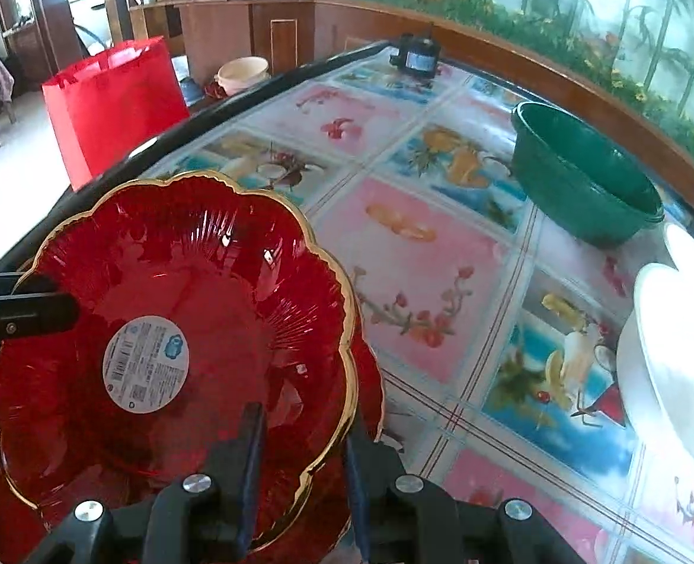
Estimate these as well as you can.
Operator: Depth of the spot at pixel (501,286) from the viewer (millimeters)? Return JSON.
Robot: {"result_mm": 231}
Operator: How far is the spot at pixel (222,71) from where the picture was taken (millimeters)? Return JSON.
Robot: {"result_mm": 875}
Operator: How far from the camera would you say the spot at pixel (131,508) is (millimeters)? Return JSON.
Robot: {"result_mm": 60}
